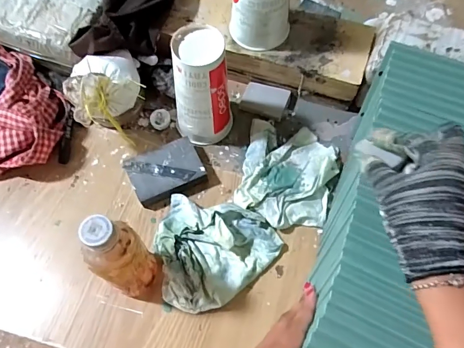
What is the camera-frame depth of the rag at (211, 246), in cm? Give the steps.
Opposite edges: (153, 245), (284, 245)
Real size parallel to the image plane ≈ 16.1 cm
Apparent size = 284 - 153 = 131 px
Focal length ≈ 380 px
Distance = focal length · real size / apparent size = 380 · 16.1 / 131 = 46.7 cm
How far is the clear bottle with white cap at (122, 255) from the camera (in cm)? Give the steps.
Opposite edges: (83, 220), (149, 286)
Real size parallel to the image plane ≈ 9.8 cm
Apparent size = √((149 - 83)² + (286 - 220)²) = 93 px
Distance = focal length · real size / apparent size = 380 · 9.8 / 93 = 40.0 cm
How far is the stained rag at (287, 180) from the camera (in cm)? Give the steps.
Opposite edges: (303, 127), (277, 229)
Real size parallel to the image plane ≈ 14.4 cm
Apparent size = √((303 - 277)² + (229 - 127)²) = 105 px
Distance = focal length · real size / apparent size = 380 · 14.4 / 105 = 52.1 cm
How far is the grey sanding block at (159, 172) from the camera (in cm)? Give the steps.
Opposite edges: (132, 186), (199, 155)
Real size parallel to the image plane ≈ 10.0 cm
Apparent size = √((199 - 132)² + (186 - 155)²) = 74 px
Distance = focal length · real size / apparent size = 380 · 10.0 / 74 = 51.4 cm
